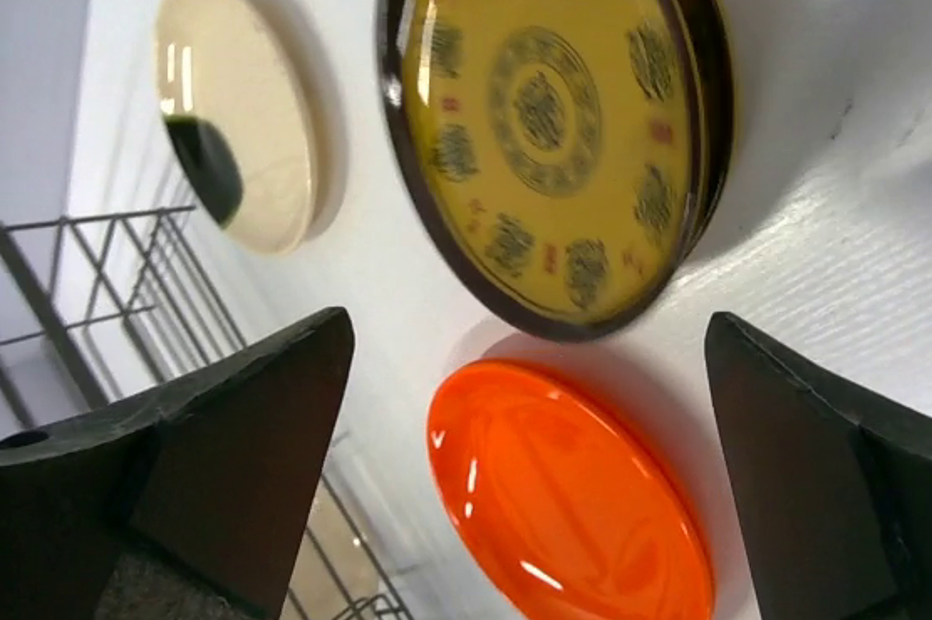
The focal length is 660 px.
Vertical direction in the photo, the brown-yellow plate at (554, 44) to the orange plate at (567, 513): down.
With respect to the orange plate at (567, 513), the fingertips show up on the left side of the frame.
